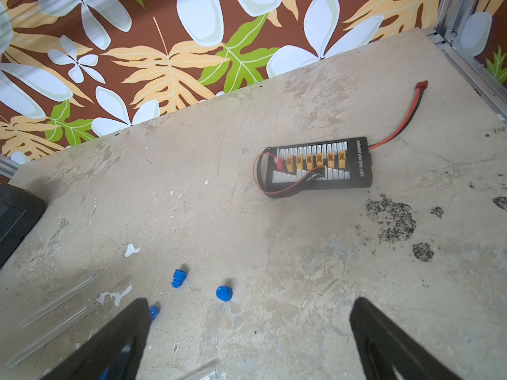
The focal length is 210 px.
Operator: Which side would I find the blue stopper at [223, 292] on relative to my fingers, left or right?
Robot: left
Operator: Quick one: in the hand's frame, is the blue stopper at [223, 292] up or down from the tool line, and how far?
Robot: down 0.131 m
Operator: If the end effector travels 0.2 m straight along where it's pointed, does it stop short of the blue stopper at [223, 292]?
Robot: no
